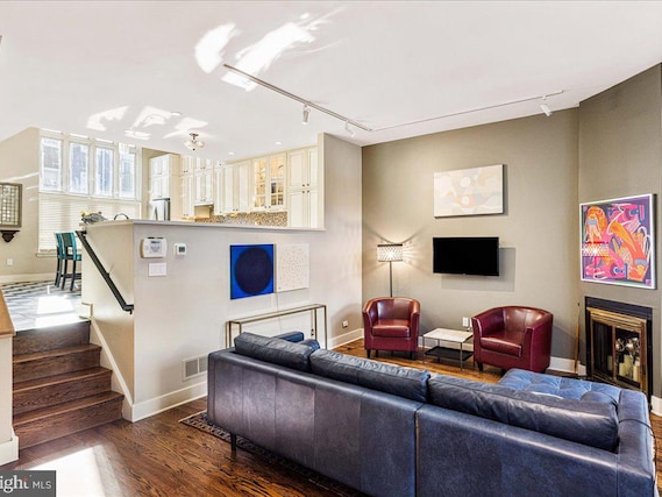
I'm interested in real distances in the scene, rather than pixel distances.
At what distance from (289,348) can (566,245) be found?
3.70 meters

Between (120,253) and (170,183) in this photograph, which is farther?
(170,183)

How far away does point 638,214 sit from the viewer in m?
3.49

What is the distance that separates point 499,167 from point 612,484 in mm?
4210

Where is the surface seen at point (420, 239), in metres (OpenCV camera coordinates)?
(1.36, -0.14, 5.65)

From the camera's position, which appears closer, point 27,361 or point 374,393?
point 374,393

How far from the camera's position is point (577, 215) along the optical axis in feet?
14.3

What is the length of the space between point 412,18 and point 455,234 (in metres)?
3.26

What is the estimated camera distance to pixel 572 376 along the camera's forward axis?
4.28 m

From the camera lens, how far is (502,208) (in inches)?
193

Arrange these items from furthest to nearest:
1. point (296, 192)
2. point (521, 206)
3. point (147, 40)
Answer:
1. point (296, 192)
2. point (521, 206)
3. point (147, 40)

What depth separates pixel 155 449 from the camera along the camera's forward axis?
2911mm

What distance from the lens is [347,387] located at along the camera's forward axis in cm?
217

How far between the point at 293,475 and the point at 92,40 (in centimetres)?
347

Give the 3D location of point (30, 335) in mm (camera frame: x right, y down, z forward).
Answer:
(-2700, 788, 3554)

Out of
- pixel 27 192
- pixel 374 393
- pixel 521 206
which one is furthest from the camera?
pixel 27 192

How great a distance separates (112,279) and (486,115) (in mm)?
4604

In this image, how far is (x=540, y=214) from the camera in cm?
465

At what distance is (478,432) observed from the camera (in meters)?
1.68

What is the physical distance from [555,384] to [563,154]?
2.93 m

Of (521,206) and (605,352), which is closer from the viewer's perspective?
(605,352)

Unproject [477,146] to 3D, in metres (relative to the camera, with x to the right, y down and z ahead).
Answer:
(2.02, -1.40, 5.12)

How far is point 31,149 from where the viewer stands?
756 centimetres
